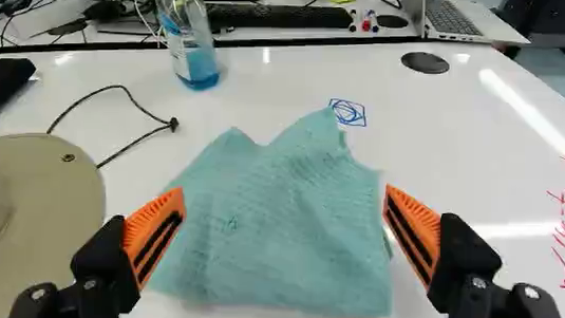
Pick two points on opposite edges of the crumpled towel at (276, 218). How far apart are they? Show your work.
Real size: about 17.2 cm
Edges: (269, 306), (283, 131)
Apparent size = sqrt((283 - 269)^2 + (306 - 131)^2) = 176 px
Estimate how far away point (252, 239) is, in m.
0.214
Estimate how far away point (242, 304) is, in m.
0.199
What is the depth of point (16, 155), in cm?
29.3
